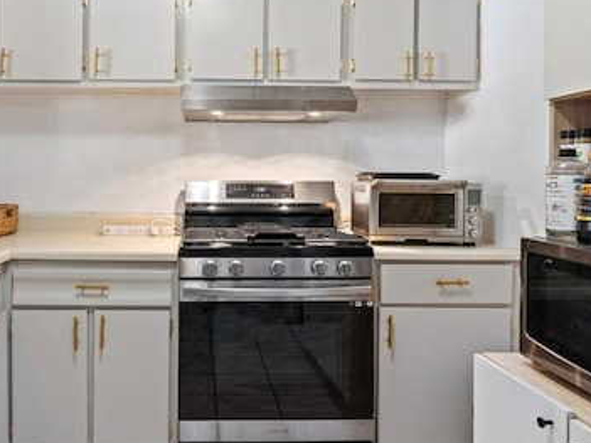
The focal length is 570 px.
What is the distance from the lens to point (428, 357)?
2.43 metres

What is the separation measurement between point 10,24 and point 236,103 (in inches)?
42.7

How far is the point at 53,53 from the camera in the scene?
240cm

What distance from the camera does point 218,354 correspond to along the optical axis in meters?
2.22

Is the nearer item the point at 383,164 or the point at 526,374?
the point at 526,374

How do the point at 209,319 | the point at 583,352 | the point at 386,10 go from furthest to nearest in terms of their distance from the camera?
the point at 386,10 > the point at 209,319 > the point at 583,352

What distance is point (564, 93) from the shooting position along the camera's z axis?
5.45ft

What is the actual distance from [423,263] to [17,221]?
75.3 inches

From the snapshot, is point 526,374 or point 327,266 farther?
point 327,266

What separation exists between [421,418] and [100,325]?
134 cm

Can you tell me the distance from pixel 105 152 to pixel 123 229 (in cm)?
43

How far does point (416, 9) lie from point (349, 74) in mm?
427

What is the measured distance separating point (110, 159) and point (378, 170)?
1.39 m

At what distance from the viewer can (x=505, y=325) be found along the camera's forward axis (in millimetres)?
2473

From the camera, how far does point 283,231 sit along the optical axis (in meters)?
2.49

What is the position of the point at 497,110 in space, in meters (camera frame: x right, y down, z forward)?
(0.86, -0.49, 2.62)

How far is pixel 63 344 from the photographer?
217 cm

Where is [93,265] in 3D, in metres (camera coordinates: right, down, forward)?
(-0.80, 0.17, 2.17)

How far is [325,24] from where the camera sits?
8.54ft

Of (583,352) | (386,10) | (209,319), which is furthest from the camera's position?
(386,10)

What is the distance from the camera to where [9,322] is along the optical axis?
2.14m

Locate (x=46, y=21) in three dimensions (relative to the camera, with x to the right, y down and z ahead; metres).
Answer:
(-1.12, -0.90, 2.39)

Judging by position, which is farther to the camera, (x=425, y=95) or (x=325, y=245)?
(x=425, y=95)
